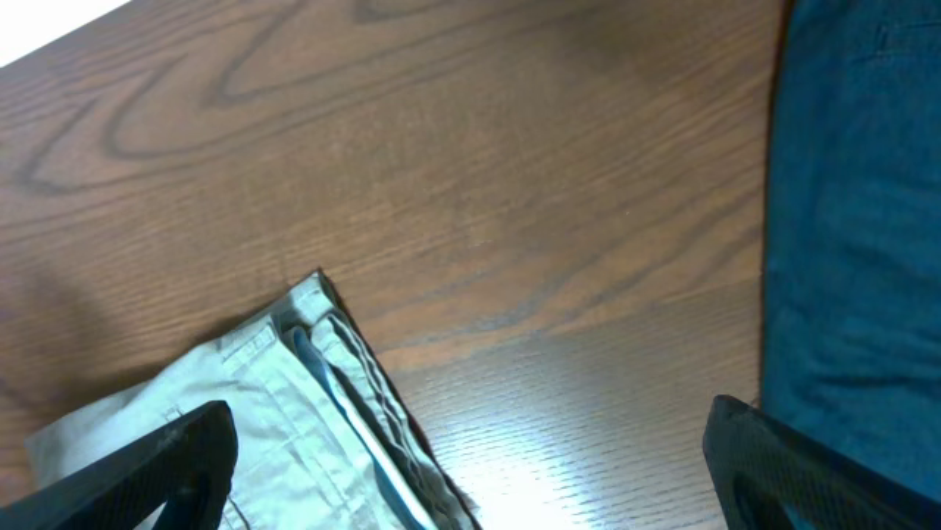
Input: Exercise: find the lateral displacement from the fingertips to the navy garment at (850, 384). Reply in plain English.
Output: 21.2cm right, roughly.
Input: What's the depth to the navy garment at (850, 384)? Reply in plain English.
Output: 26.2cm, roughly.
